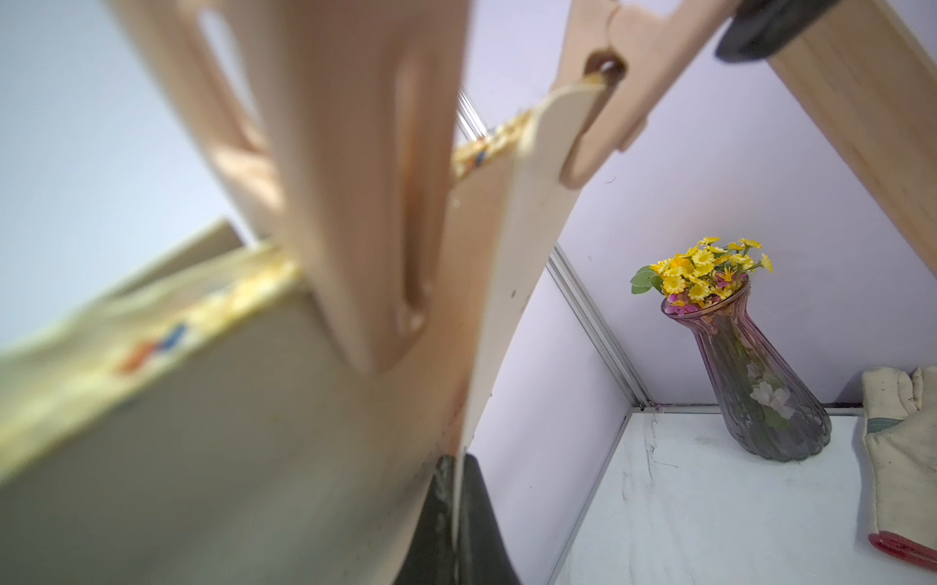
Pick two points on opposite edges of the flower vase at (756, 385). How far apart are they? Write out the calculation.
Actual size ~ 20.9 cm
Edge pixels: (709, 306), (800, 459)
Apparent size = sqrt((800 - 709)**2 + (459 - 306)**2) = 178 px
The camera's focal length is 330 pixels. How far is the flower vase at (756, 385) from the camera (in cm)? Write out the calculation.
Depth = focal length * actual size / apparent size = 330 * 20.9 / 178 = 38.7 cm
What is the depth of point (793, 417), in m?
0.386
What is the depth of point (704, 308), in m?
0.386
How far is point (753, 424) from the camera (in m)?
0.410
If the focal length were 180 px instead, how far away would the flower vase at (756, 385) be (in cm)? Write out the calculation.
Depth = focal length * actual size / apparent size = 180 * 20.9 / 178 = 21.1 cm
